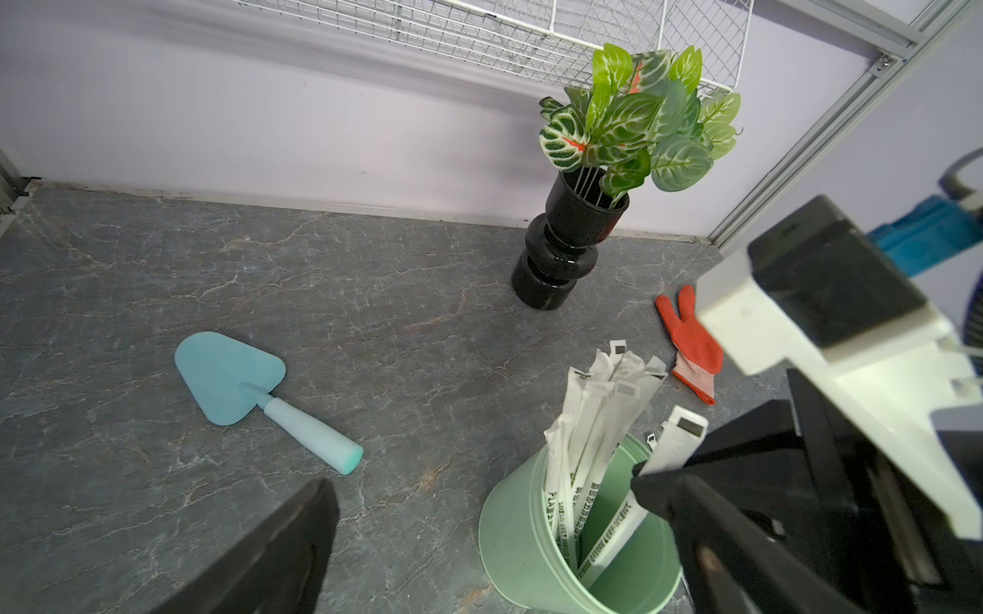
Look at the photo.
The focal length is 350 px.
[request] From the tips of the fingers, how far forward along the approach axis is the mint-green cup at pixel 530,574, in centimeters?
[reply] 7.1 cm
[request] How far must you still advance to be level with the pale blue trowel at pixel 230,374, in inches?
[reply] 8.2 in
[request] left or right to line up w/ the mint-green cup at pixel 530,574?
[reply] Right
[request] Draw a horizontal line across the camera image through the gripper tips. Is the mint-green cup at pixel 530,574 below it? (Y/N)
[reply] Y
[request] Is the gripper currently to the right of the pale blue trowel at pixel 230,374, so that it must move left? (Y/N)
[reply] Y
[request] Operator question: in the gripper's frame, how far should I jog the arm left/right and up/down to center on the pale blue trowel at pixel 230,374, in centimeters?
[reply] 25.9 cm left; 12.3 cm down
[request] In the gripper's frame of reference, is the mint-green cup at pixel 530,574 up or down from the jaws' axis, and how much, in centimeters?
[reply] 17.6 cm down
